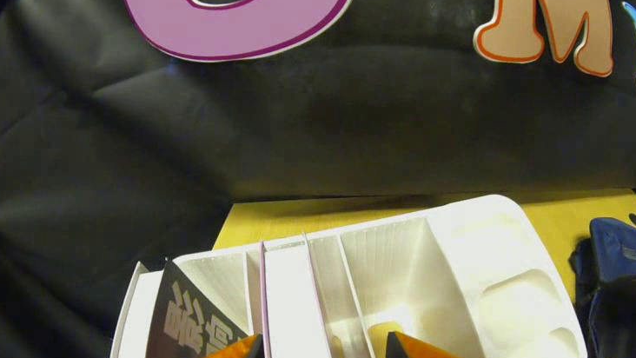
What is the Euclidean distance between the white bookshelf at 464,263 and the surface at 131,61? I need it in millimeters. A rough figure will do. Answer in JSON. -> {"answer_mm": 430}
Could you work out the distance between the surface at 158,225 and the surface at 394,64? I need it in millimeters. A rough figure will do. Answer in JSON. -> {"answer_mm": 450}
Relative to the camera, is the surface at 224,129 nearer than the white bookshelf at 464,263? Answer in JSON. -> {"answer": false}
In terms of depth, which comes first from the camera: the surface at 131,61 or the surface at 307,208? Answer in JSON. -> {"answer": "surface at 131,61"}
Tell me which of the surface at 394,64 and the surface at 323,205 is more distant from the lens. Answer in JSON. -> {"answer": "surface at 323,205"}
